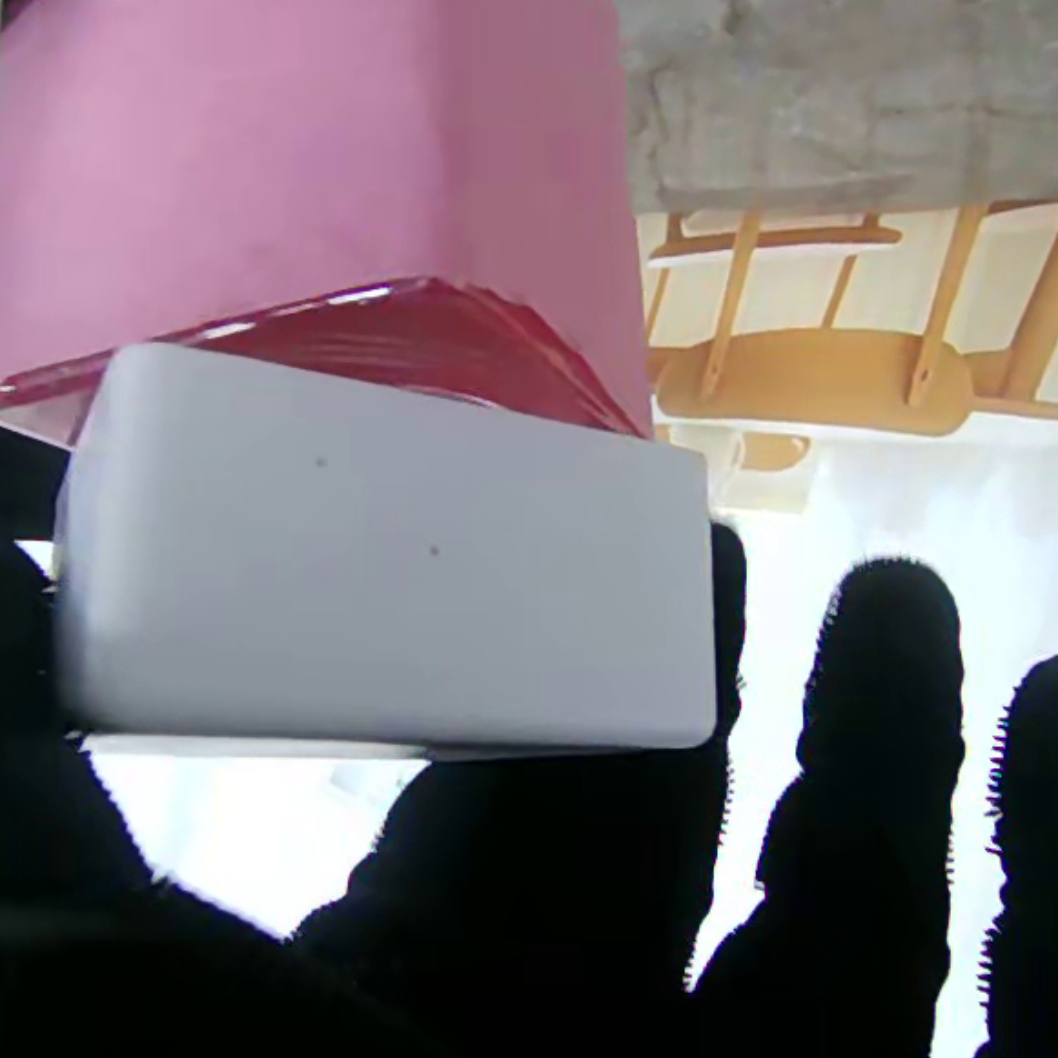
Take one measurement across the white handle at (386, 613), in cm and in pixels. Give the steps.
Actual span ≈ 2.9 cm
Opposite edges: (377, 742), (404, 390)
Apparent span = √((404 - 377)² + (742 - 390)²) = 353 px
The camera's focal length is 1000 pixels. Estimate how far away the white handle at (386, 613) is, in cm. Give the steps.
Distance = focal length × actual span / apparent span = 1000 × 2.9 / 353 = 8.2 cm
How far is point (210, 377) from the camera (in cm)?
7.7
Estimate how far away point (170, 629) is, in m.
0.073
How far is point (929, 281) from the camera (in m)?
0.502
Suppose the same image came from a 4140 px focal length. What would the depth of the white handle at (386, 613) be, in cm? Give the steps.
Distance = focal length × actual span / apparent span = 4140 × 2.9 / 353 = 34.0 cm
